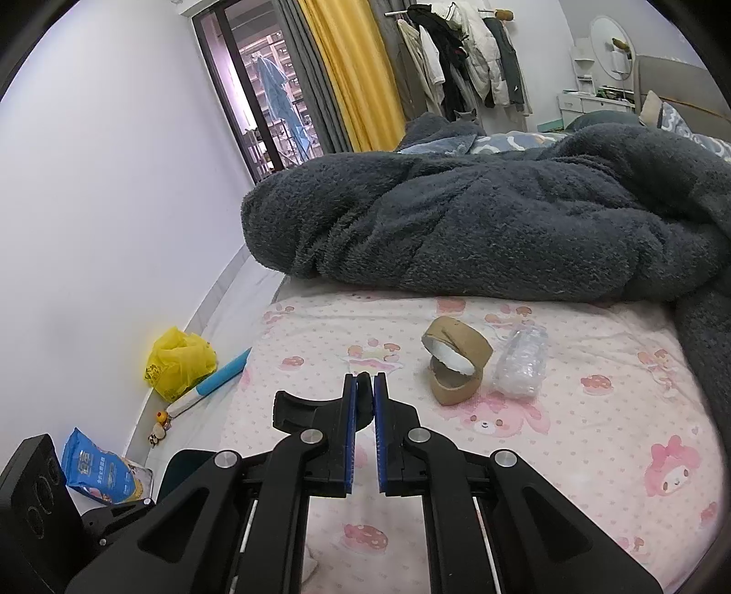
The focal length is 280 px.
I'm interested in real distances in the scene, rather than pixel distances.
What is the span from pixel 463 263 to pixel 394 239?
7.7cm

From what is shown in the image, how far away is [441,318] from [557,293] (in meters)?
0.14

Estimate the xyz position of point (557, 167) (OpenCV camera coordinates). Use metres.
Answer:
(0.229, -0.169, 0.245)

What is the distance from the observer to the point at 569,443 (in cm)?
13.9

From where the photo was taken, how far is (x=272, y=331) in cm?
33.9

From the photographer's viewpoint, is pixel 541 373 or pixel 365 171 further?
pixel 365 171

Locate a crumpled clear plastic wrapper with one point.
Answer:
(521, 363)

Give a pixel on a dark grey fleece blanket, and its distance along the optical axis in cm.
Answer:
(480, 220), 24.7 cm

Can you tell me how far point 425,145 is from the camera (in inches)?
20.56

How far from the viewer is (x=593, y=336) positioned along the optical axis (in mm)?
199

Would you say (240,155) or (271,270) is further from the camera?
(240,155)

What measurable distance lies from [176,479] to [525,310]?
64.8cm

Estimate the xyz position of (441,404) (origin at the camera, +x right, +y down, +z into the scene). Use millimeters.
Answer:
(59, 73, 201)

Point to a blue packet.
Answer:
[96, 466]

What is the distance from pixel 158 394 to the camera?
899 millimetres

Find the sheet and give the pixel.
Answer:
[594,457]

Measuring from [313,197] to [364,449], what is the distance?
0.847ft

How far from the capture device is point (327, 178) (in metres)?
0.29

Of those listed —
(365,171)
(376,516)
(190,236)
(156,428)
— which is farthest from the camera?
(190,236)

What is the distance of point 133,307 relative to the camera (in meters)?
0.89

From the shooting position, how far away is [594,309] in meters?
0.22

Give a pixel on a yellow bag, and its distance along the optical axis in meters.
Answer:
(178,361), 0.897 meters
